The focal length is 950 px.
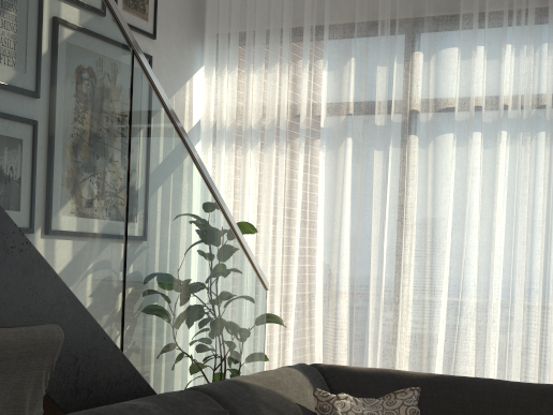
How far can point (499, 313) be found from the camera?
189 inches

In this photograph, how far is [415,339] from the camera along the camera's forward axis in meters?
4.92

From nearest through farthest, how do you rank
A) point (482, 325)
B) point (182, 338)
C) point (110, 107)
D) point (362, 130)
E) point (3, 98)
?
1. point (3, 98)
2. point (110, 107)
3. point (182, 338)
4. point (482, 325)
5. point (362, 130)

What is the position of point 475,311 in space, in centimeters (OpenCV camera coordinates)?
(102, 54, 495)

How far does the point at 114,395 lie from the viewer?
2646 mm

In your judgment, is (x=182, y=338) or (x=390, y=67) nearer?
(x=182, y=338)

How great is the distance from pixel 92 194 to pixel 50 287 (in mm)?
350

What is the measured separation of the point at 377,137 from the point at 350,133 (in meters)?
0.24

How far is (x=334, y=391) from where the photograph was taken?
3.45m

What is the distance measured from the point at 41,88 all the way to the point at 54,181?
0.24 metres

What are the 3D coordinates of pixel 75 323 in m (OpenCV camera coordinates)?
(-0.53, 0.31, 2.47)

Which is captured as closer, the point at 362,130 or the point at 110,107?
the point at 110,107

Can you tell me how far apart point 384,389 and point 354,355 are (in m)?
1.77

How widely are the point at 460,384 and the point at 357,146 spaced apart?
2.03m

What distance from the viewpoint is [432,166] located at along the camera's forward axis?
506 cm

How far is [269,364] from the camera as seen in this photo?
5345 millimetres

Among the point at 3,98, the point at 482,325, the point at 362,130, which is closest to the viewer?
the point at 3,98

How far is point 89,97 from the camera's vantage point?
2609 mm

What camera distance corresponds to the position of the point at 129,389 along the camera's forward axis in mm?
2721

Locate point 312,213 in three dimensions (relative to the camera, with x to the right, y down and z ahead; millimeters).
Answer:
(198, 38, 5324)

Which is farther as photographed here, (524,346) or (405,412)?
(524,346)

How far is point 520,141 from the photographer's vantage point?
4944 millimetres

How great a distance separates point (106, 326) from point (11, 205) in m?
0.55
